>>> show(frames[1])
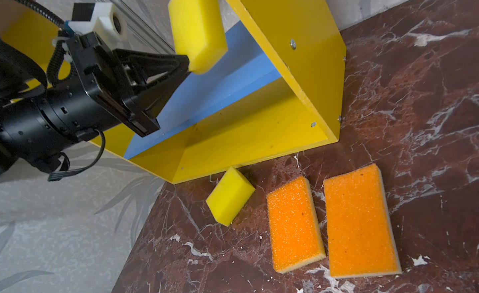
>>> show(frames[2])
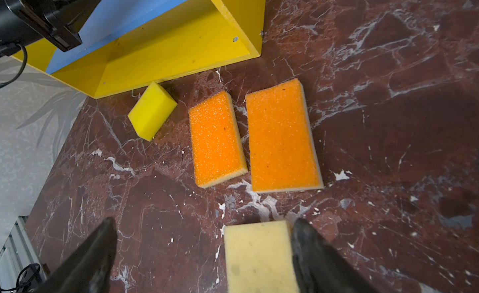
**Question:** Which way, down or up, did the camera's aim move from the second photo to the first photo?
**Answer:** up

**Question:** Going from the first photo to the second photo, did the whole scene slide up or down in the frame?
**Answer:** up

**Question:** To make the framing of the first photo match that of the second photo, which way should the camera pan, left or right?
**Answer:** right

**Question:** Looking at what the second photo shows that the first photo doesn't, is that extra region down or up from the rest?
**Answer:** down

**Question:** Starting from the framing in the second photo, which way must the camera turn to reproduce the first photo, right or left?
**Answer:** left

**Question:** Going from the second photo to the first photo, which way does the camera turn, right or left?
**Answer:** left

